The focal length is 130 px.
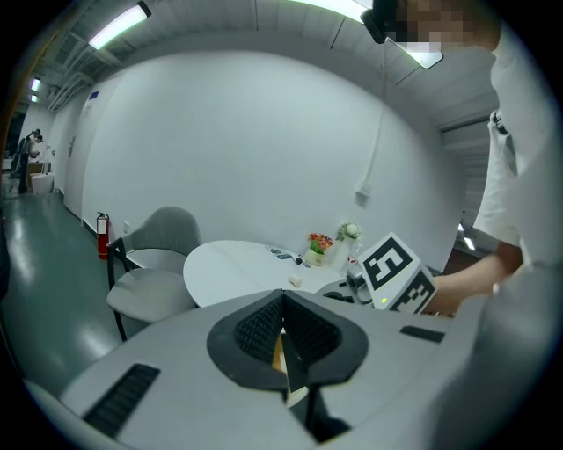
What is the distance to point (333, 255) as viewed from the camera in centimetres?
88.1

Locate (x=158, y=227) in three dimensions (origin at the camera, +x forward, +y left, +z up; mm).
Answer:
(630, 731, -21)

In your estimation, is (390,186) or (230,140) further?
(390,186)

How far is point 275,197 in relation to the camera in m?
0.83

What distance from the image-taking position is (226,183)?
0.79m

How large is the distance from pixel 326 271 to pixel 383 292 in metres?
0.74

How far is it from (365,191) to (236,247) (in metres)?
0.90

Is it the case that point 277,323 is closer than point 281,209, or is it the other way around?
point 277,323

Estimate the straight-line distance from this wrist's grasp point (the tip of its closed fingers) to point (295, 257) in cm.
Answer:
70.3

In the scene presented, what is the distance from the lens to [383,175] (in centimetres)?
84.1

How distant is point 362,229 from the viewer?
2.939 feet

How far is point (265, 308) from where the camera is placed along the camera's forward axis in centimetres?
8.0

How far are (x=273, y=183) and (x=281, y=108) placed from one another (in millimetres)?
533

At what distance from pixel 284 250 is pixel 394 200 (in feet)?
3.18

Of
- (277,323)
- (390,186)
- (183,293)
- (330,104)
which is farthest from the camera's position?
(390,186)

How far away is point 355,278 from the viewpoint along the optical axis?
152 mm

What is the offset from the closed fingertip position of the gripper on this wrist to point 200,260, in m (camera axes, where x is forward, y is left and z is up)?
(0.315, 0.297, -0.079)

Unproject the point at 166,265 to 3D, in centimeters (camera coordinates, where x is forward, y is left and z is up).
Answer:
(80.1, 86.9, -32.2)

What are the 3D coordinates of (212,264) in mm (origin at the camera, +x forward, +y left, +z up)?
(434, 245, -148)

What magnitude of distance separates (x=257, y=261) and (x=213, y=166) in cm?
66.3

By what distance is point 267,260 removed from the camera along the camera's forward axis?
0.64 metres

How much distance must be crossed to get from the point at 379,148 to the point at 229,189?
1152mm

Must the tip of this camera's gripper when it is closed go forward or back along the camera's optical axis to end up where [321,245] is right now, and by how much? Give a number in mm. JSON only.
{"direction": "forward", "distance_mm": 657}

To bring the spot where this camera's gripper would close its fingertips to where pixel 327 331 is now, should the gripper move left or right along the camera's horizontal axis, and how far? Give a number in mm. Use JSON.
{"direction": "right", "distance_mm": 17}

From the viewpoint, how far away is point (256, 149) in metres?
0.77

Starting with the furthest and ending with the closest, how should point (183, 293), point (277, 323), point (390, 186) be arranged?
point (390, 186) > point (183, 293) > point (277, 323)

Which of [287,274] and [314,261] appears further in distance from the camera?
[314,261]
